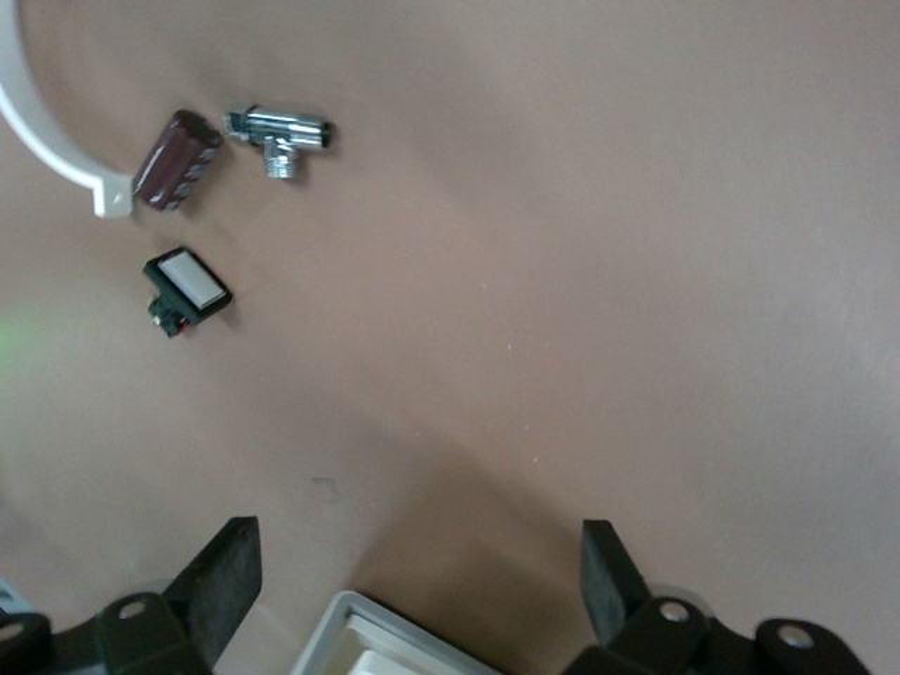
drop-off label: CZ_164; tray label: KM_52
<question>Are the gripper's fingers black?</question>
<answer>Yes, they're black</answer>
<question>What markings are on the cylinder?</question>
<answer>The dark red cylinder has pale markings along one side.</answer>
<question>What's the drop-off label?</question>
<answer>The drop-off label is CZ_164.</answer>
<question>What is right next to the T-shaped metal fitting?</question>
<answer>A dark red cylinder</answer>
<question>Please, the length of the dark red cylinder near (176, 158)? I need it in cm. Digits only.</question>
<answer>6.6</answer>
